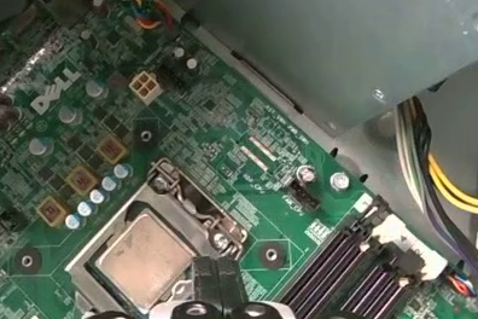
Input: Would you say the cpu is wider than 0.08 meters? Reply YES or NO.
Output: NO
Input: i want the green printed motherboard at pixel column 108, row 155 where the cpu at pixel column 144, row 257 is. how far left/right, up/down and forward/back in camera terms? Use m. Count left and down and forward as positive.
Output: [-0.017, +0.042, -0.010]
